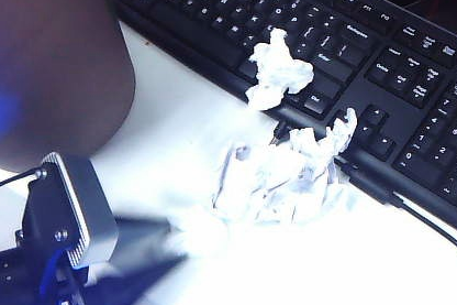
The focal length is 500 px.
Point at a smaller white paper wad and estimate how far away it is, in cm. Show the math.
Location: (278, 71)
Edge pixels: (253, 52), (286, 93)
Apparent span = √((286 - 253)² + (93 - 52)²) = 53 px
Actual span ≈ 4.9 cm
Depth = focal length × actual span / apparent span = 500 × 4.9 / 53 = 46.2 cm
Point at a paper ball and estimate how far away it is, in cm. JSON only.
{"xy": [278, 178], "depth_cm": 42.7}
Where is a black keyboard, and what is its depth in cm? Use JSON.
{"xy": [421, 111], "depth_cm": 42.7}
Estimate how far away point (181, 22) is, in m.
0.496
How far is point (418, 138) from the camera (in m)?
0.419
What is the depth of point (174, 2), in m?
0.505
